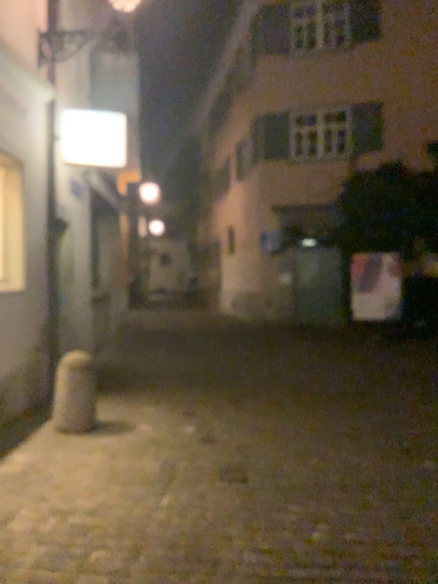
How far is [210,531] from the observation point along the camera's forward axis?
2.85 meters

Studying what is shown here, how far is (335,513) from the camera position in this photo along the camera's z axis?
3.15 m

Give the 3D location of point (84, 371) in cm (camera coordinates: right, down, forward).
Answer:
(-122, 79, 457)

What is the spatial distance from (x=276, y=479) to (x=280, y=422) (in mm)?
1389

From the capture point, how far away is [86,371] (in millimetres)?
4582

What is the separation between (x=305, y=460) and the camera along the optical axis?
4004 mm

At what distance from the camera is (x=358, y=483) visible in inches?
142

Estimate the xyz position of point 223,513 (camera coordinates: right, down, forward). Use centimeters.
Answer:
(3, 140, 308)

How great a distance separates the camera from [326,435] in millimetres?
4641

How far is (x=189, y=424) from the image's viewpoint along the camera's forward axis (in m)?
4.81

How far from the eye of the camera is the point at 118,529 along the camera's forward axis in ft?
9.33

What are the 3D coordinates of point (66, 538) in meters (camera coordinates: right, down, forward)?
(-0.83, 1.38, 2.74)

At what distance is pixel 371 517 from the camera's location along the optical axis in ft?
10.2

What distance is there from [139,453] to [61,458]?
23.2 inches
